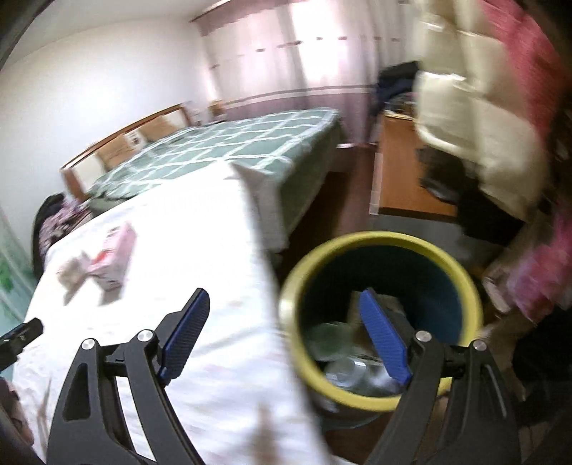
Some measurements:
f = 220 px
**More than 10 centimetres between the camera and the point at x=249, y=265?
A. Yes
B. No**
A

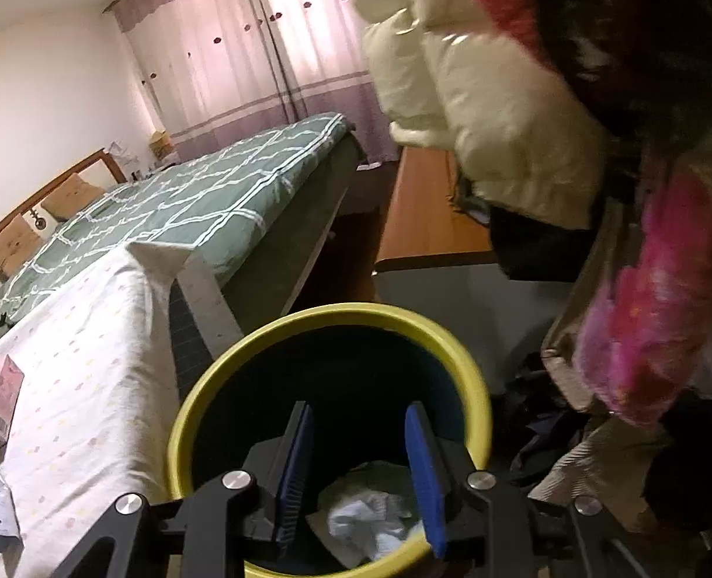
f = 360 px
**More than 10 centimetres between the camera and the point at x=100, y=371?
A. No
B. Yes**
B

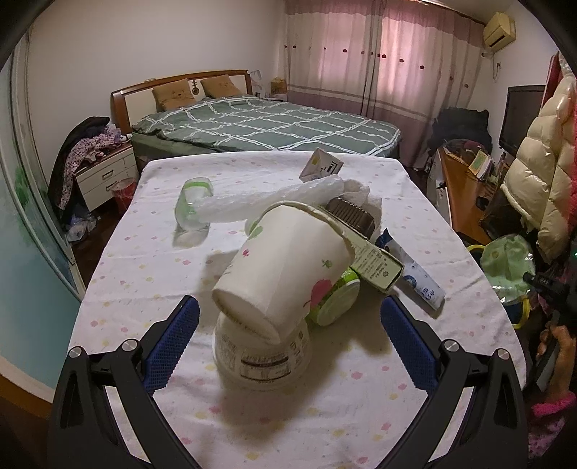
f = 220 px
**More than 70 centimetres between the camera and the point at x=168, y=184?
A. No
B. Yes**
A

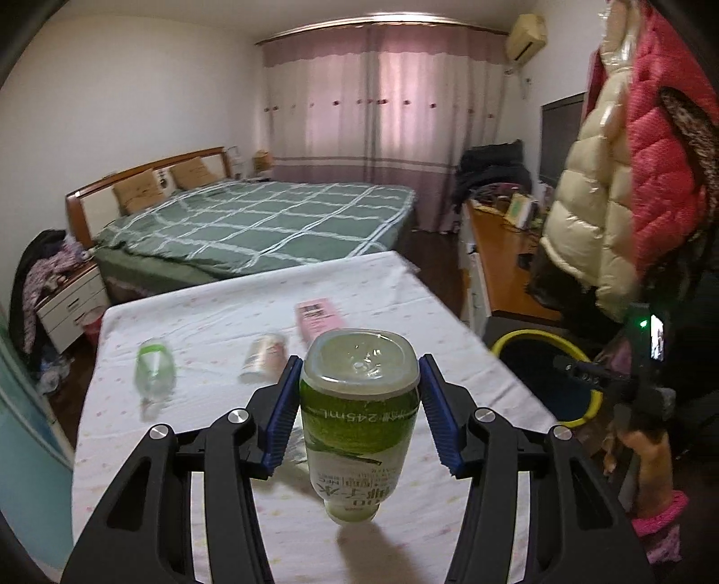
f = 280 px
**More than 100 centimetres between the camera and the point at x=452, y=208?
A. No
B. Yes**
B

